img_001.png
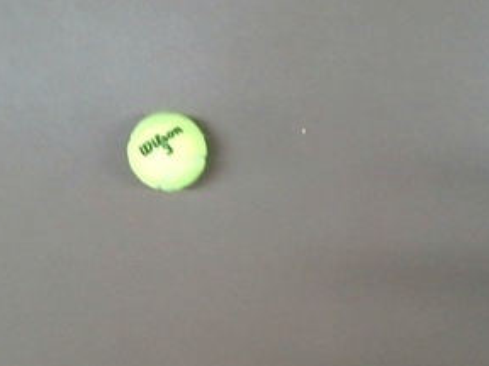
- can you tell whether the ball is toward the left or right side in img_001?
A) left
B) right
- A
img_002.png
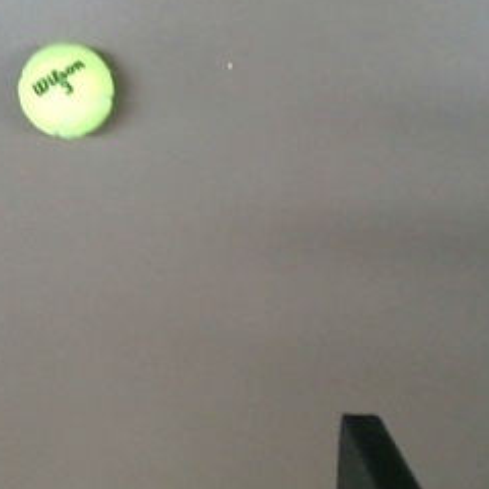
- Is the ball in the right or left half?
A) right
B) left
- B
